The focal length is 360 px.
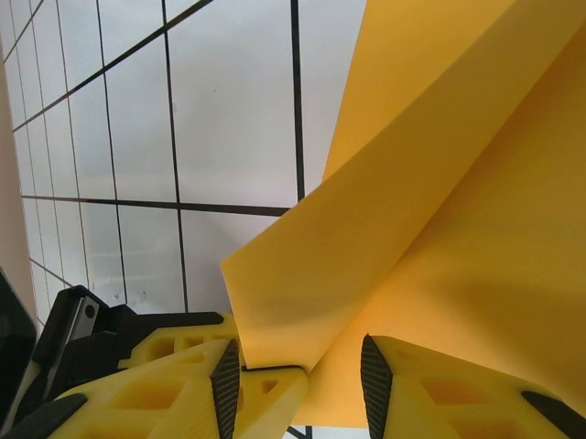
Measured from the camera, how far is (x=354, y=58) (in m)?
0.119

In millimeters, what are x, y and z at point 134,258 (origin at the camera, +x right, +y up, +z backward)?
(-119, -26, -271)

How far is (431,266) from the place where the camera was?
0.109 m

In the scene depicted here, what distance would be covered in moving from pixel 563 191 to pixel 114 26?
0.917ft

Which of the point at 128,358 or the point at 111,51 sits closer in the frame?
the point at 128,358

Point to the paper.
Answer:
(430, 210)

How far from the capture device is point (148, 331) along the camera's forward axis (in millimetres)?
141

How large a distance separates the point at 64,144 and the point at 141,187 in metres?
0.185

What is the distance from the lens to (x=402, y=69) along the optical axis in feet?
0.355

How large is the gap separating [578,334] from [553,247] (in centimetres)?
2.1

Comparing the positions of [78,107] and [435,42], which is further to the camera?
[78,107]

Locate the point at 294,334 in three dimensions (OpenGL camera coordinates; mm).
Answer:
(1, -36, -117)

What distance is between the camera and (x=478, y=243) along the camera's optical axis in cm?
9.9

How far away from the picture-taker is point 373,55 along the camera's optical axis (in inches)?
4.50

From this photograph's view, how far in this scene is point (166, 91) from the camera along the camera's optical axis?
0.209m

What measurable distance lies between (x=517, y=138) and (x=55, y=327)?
0.179m

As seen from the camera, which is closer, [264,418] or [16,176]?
[264,418]

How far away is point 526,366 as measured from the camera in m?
0.093
